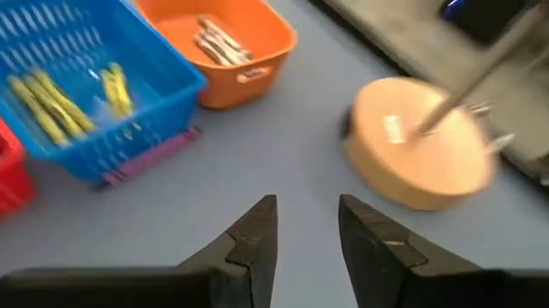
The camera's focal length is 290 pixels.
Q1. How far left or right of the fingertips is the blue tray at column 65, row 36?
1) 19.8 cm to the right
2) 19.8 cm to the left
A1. 2) 19.8 cm to the left

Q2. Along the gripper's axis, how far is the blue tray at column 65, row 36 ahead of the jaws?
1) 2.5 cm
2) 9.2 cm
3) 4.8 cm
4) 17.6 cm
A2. 4) 17.6 cm

